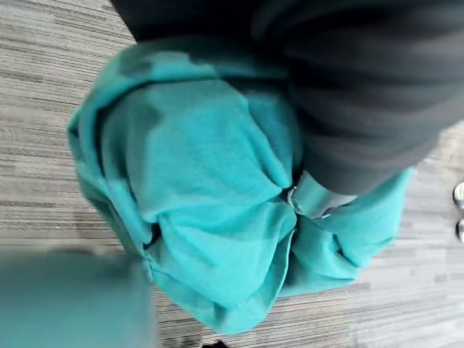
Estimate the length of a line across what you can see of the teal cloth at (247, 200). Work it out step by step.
True size: about 17.0 cm
Opposite edges: (98, 77), (348, 283)
Apparent size = sqrt((348 - 98)^2 + (283 - 77)^2) = 324 px
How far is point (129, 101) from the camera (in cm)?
7.4
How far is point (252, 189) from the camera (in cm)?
8.3
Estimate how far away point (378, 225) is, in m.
0.11
